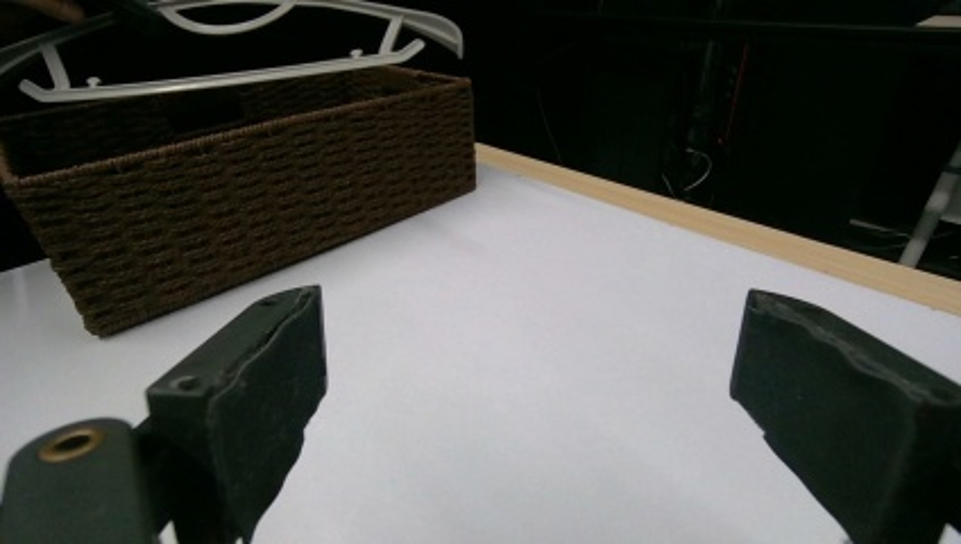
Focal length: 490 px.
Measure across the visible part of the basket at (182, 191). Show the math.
Real size ≈ 37.4 cm
Opposite edges: (32, 227), (475, 171)
Size in pixels = sqrt((475 - 32)^2 + (227 - 171)^2) = 447 px
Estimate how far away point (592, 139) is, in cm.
160.6
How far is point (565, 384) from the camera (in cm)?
30.2
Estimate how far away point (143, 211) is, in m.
0.349
